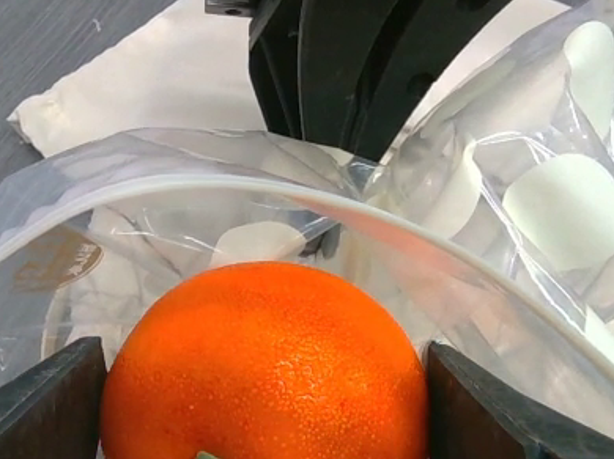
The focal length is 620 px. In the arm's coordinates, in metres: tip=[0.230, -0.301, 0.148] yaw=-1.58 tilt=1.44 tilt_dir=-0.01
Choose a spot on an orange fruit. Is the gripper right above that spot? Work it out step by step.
Orange fruit: pixel (265, 407)
Spot straight below the gripper: (259, 356)
Gap right in the picture ≈ 0.002 m
Gap up in the picture ≈ -0.025 m
Picture right, in the arm's axes = (cos(yaw), sin(yaw)) = (cos(-1.58), sin(-1.58)) = (-0.009, -1.000)
Picture up, in the arm's axes = (-sin(yaw), cos(yaw)) = (1.000, -0.009)
Move = gap right × picture right + gap up × picture up = 0.002 × (-0.009, -1.000) + (-0.025) × (1.000, -0.009) = (-0.025, -0.002) m
New position = tip + move = (0.230, -0.301) + (-0.025, -0.002) = (0.205, -0.303) m
Length of the move = √((-0.025)² + (-0.002)²) = 0.025 m
Lined up (within 0.02 m)? 0.025 ≥ 0.02, so no
